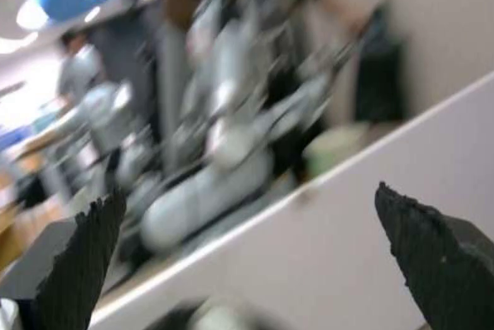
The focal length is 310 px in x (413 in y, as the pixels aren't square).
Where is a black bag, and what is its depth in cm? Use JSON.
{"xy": [379, 90], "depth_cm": 135.5}
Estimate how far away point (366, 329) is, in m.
0.737
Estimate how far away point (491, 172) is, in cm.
80.2
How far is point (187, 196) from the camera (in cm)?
110.5
